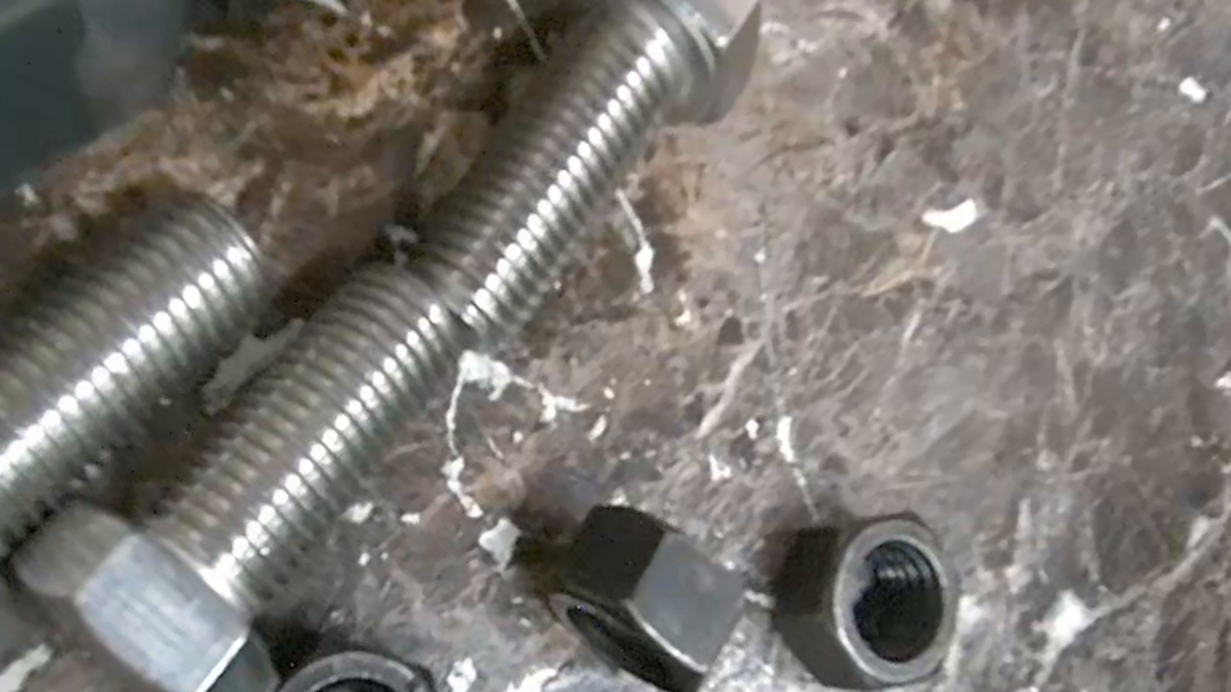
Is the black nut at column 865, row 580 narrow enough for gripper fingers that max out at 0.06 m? yes
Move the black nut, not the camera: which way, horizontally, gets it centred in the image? left
